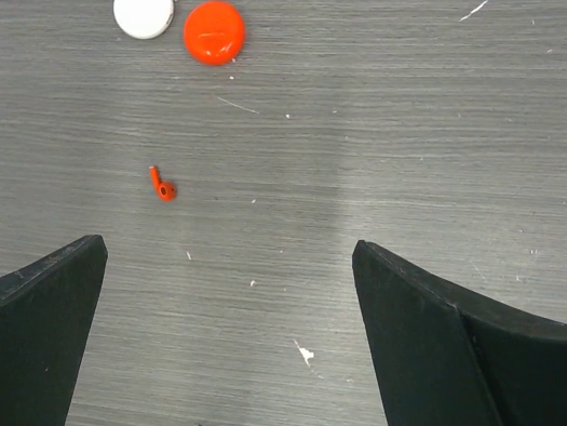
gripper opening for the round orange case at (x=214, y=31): 0.048 metres
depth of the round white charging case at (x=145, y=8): 0.336 metres
